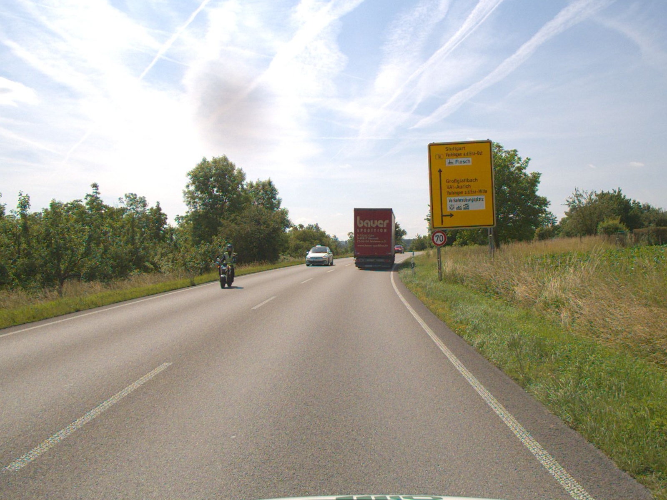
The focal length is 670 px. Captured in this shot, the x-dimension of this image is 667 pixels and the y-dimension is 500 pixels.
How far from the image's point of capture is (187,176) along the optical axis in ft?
223

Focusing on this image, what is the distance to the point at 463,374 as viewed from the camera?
8226mm

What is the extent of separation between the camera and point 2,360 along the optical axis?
30.9ft

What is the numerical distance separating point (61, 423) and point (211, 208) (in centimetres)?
6328

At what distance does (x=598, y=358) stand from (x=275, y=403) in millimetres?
3823

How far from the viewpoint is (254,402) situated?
6.72 m

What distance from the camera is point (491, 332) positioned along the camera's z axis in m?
11.1

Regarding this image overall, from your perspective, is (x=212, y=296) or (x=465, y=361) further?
(x=212, y=296)

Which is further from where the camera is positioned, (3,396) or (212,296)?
(212,296)

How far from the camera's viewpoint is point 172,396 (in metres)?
6.91

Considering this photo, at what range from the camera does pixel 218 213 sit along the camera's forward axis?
6641 cm

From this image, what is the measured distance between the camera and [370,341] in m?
11.0

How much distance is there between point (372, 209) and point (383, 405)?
37.8 metres

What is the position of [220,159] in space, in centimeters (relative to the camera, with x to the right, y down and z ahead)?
(-1173, -898, 7028)

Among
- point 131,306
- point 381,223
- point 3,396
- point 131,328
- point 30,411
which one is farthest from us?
point 381,223

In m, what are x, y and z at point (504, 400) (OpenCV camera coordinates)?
(1.74, 1.46, 6.80)

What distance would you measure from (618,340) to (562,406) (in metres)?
3.45

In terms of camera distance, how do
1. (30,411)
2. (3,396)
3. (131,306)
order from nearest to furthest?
(30,411), (3,396), (131,306)

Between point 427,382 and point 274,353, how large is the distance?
2.80 meters

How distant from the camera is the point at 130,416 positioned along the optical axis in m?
6.09

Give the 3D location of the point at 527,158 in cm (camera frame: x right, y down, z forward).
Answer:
(1820, -812, 6249)

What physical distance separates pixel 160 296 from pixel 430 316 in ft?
32.5

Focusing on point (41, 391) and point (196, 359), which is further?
point (196, 359)
